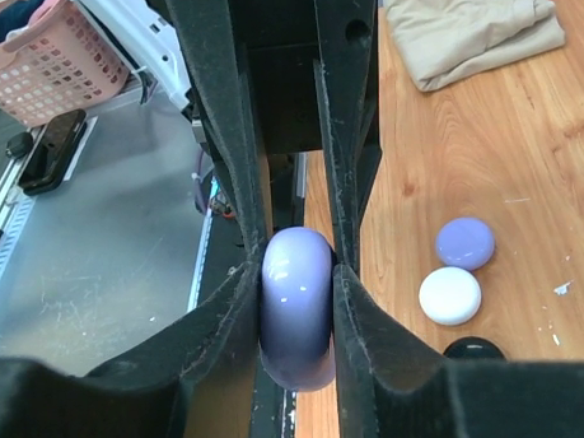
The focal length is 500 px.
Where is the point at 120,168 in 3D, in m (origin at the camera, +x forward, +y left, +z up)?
(0.744, 0.253, 0.075)

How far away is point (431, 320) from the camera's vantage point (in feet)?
1.336

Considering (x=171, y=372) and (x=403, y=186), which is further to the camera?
(x=403, y=186)

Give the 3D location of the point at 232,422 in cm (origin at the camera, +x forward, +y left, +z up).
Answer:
(10.3, 1.2, -4.2)

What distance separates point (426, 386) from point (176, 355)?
52mm

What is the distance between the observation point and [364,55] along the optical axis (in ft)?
0.504

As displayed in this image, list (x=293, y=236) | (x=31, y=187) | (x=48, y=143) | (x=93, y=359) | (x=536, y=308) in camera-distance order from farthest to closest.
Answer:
(x=48, y=143)
(x=31, y=187)
(x=93, y=359)
(x=536, y=308)
(x=293, y=236)

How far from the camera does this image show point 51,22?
76.2 centimetres

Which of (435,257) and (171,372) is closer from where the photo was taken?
(171,372)

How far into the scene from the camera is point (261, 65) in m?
0.184

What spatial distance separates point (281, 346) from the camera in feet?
0.430

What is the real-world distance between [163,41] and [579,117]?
39.6 cm

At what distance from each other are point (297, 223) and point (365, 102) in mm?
367

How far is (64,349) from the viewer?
57.3 centimetres

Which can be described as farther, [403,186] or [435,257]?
[403,186]

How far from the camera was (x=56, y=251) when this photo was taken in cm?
69.1

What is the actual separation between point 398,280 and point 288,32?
0.308 metres

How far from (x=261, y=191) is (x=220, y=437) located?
0.082 m

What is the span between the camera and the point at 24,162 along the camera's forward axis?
0.881 m

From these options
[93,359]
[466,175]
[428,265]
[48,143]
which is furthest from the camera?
[48,143]

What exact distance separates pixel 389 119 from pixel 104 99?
0.554 metres

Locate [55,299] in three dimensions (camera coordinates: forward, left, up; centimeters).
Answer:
(63.2, 29.4, -10.1)

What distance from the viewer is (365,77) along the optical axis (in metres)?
0.156
